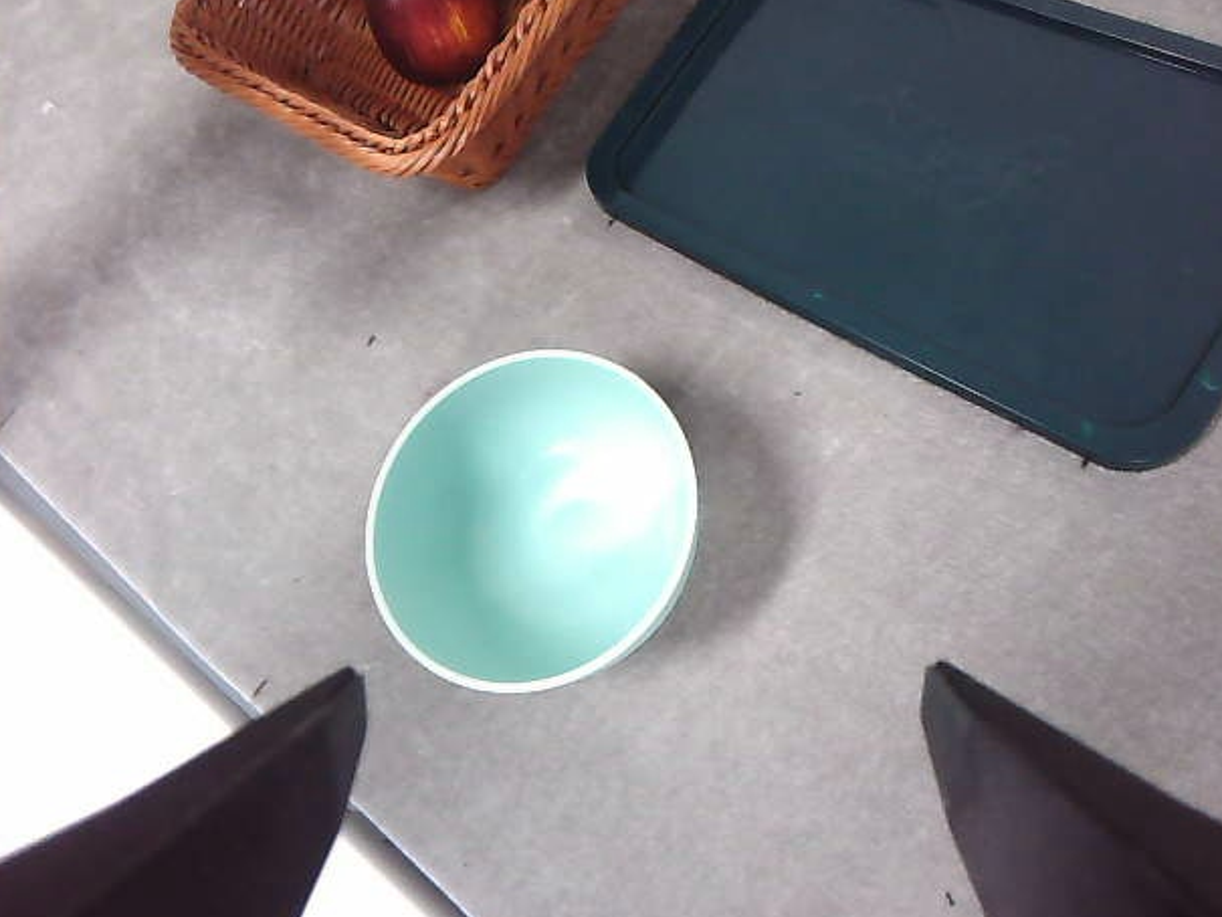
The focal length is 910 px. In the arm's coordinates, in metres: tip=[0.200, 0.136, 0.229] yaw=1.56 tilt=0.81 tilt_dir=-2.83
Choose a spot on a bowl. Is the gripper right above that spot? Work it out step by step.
Bowl: at (534, 522)
Where the gripper would land: (837, 789)
Error right in the picture ≈ -0.111 m
Error up in the picture ≈ 0.102 m
Picture right, in the arm's axes = (cos(yaw), sin(yaw)) = (cos(1.56), sin(1.56)) = (0.011, 1.000)
Picture up, in the arm's axes = (-sin(yaw), cos(yaw)) = (-1.000, 0.011)
Move = error right × picture right + error up × picture up = -0.111 × (0.011, 1.000) + 0.102 × (-1.000, 0.011) = (-0.103, -0.110) m
Goal = tip + move = (0.200, 0.136) + (-0.103, -0.110) = (0.097, 0.026) m
Length of the move = √((-0.103)² + (-0.110)²) = 0.151 m
Lined up (within 0.02 m)? 0.151 ≥ 0.02, so no
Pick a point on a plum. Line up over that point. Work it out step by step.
Plum: at (435, 25)
Where the gripper would land: (837, 789)
Error right in the picture ≈ -0.146 m
Error up in the picture ≈ 0.319 m
Picture right, in the arm's axes = (cos(yaw), sin(yaw)) = (cos(1.56), sin(1.56)) = (0.011, 1.000)
Picture up, in the arm's axes = (-sin(yaw), cos(yaw)) = (-1.000, 0.011)
Move = error right × picture right + error up × picture up = -0.146 × (0.011, 1.000) + 0.319 × (-1.000, 0.011) = (-0.321, -0.142) m
Goal = tip + move = (0.200, 0.136) + (-0.321, -0.142) = (-0.121, -0.006) m
Length of the move = √((-0.321)² + (-0.142)²) = 0.351 m
Lined up before the move (within 0.02 m)? 0.351 ≥ 0.02, so no
